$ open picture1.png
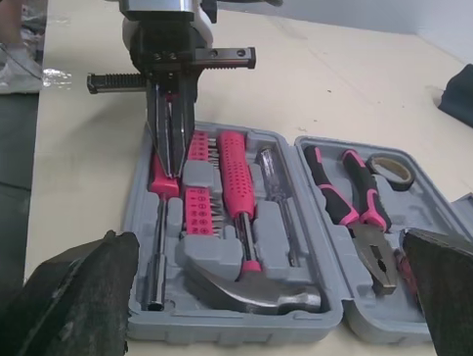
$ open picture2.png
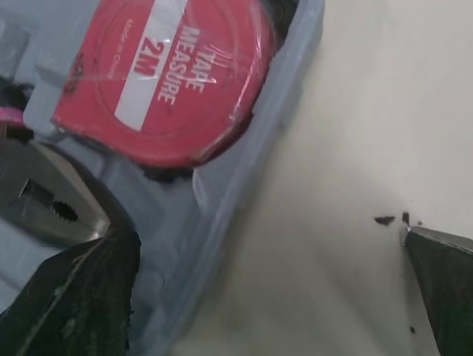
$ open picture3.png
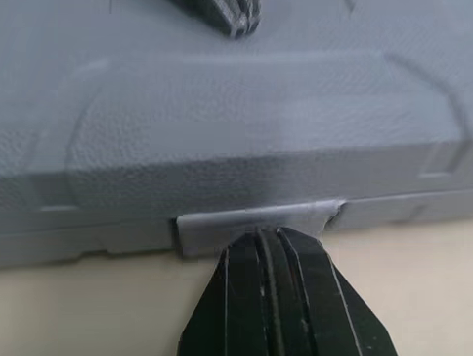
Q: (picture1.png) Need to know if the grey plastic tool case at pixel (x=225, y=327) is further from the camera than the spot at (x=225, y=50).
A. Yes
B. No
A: B
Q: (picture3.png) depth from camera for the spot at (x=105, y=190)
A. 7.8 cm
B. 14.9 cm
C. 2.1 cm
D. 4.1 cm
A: A
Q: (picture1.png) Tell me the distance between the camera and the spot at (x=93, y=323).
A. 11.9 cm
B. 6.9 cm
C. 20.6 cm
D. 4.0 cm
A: B
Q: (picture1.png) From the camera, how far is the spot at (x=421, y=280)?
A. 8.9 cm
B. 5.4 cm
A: A
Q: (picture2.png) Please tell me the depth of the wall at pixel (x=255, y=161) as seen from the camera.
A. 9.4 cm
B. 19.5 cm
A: A
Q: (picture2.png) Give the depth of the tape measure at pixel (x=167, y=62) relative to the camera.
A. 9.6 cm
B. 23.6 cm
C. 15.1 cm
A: A
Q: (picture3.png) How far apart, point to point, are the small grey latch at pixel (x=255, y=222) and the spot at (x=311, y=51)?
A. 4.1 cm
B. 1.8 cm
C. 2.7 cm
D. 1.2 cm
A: A
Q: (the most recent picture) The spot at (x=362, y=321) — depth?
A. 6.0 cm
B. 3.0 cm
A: A
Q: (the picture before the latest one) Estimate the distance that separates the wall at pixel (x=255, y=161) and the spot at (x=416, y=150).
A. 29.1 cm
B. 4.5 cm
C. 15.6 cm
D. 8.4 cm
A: B
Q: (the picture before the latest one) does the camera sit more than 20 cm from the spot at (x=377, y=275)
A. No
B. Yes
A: A
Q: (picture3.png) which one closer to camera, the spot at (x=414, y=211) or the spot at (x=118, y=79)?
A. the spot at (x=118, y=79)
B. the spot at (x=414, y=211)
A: A
